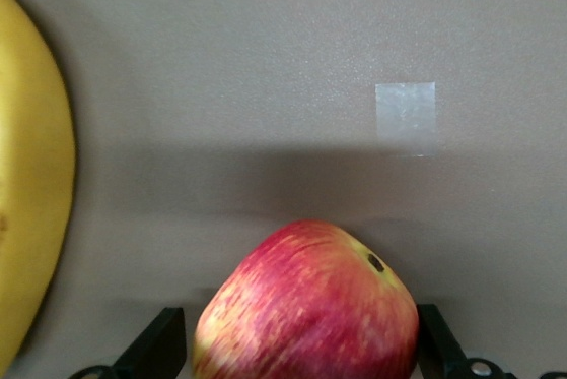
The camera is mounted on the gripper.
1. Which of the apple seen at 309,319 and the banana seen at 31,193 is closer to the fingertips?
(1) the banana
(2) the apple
2
